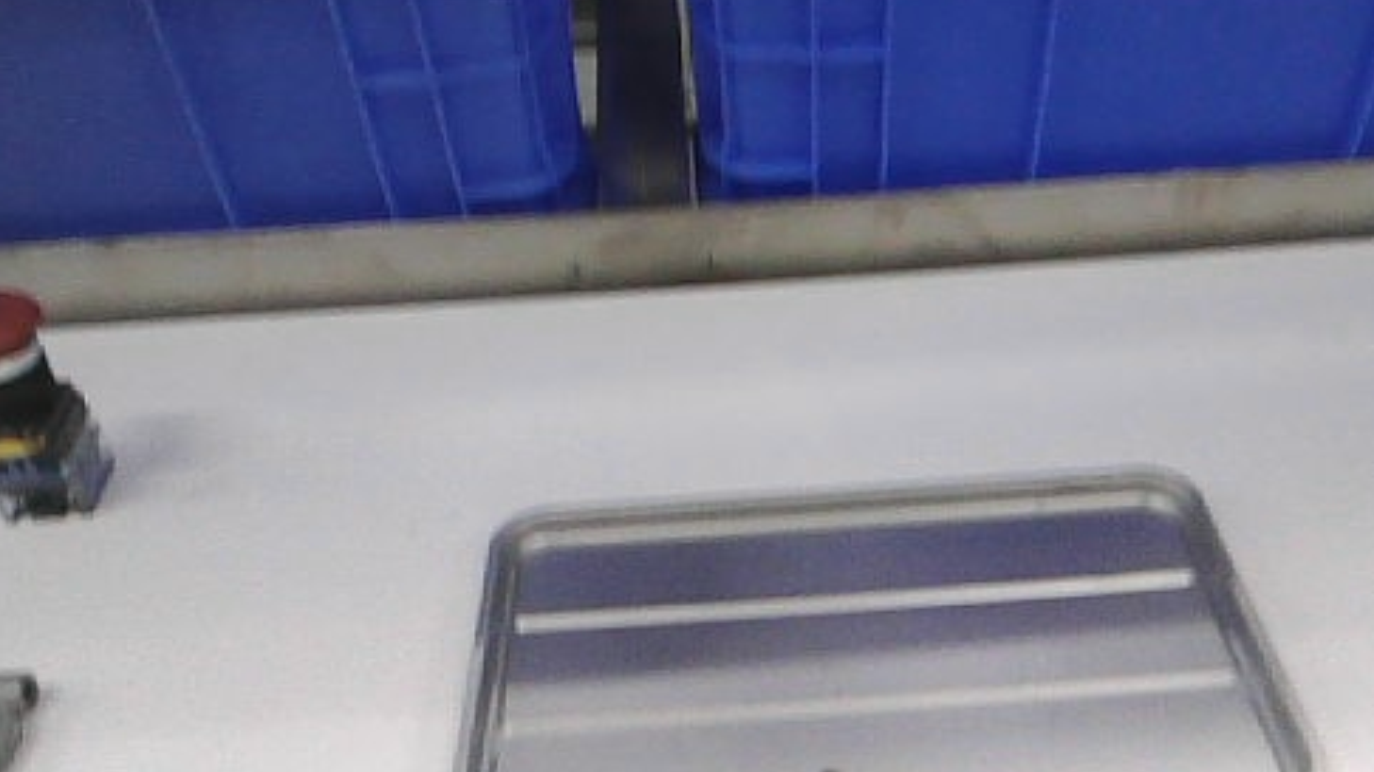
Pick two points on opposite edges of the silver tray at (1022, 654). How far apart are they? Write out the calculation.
Actual span ≈ 23.7 cm
Edges: (470, 695), (1262, 639)
Apparent span = √((1262 − 470)² + (695 − 639)²) = 794 px
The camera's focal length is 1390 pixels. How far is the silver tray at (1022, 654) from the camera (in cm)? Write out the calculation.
Distance from the camera = focal length × actual span ÷ apparent span = 1390 × 23.7 ÷ 794 = 41.5 cm
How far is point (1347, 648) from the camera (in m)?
0.426
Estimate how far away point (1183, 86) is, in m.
0.565
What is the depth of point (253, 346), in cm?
57.1
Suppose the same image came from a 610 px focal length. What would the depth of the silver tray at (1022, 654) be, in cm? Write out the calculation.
Distance from the camera = focal length × actual span ÷ apparent span = 610 × 23.7 ÷ 794 = 18.2 cm
